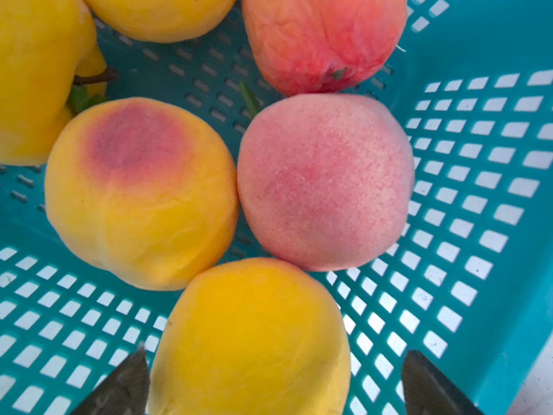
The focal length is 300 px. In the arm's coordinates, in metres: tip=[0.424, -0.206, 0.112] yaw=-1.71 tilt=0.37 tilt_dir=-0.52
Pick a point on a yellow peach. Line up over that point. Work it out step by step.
Yellow peach: at (249, 357)
Going straight down, the gripper lands at: (269, 365)
Error right in the image ≈ -0.006 m
Error up in the image ≈ 0.003 m
Image right, in the arm's axes = (cos(yaw), sin(yaw)) = (cos(-1.71), sin(-1.71)) = (-0.139, -0.990)
Image up, in the arm's axes = (-sin(yaw), cos(yaw)) = (0.990, -0.139)
Move = error right · image right + error up · image up = -0.006 · (-0.139, -0.990) + 0.003 · (0.990, -0.139) = (0.004, 0.006) m
New position = tip + move = (0.424, -0.206) + (0.004, 0.006) = (0.428, -0.200) m
Length of the move = √(0.004² + 0.006²) = 0.007 m
Lined up already (within 0.02 m)? 0.007 < 0.02, so yes
